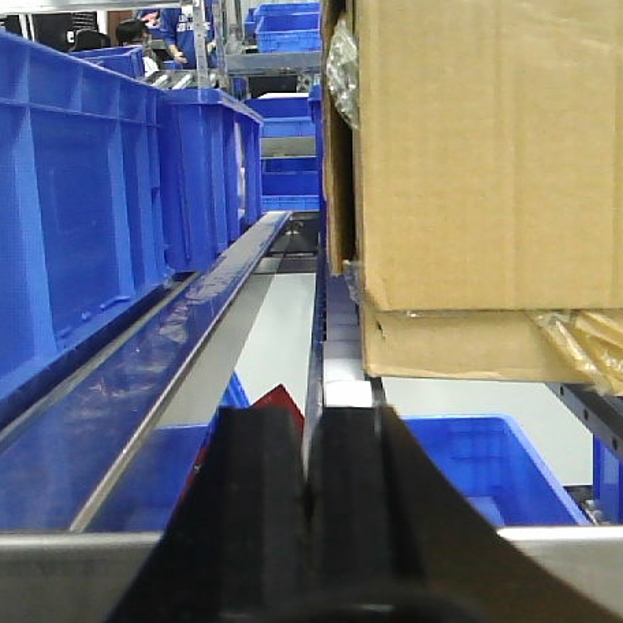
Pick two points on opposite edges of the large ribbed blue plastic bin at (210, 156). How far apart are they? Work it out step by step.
Real span ≈ 16.6 cm
Edges: (208, 88), (214, 258)
Span in the image = √((214 − 208)² + (258 − 88)²) = 170 px
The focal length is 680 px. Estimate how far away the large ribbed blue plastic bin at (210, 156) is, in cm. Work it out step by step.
Depth = focal length × real span / span in the image = 680 × 16.6 / 170 = 66.4 cm
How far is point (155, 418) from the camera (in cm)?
30.1
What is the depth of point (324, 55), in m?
0.33
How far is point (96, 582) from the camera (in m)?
0.17
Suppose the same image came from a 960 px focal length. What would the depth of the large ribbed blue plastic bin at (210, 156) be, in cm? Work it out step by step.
Depth = focal length × real span / span in the image = 960 × 16.6 / 170 = 93.7 cm
